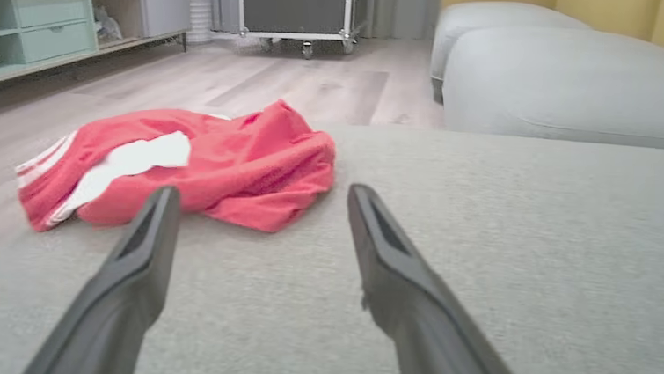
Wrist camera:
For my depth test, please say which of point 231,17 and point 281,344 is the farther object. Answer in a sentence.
Of point 231,17 and point 281,344, the one farther from the camera is point 231,17.

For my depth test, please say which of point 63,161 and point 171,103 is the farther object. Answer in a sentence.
Of point 63,161 and point 171,103, the one farther from the camera is point 171,103.

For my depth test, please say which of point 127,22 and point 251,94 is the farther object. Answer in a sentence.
Of point 127,22 and point 251,94, the one farther from the camera is point 127,22.

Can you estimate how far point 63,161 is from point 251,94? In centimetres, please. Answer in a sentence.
Between point 251,94 and point 63,161, the distance is 172 cm.

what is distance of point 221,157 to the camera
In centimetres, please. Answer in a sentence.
Point 221,157 appears at a camera distance of 36 cm.

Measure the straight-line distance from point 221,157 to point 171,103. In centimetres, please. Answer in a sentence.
In the real scene, point 221,157 and point 171,103 are separated by 163 cm, point to point.

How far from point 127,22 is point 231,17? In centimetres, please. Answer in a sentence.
Taking depth into account, point 231,17 and point 127,22 are 138 cm apart.

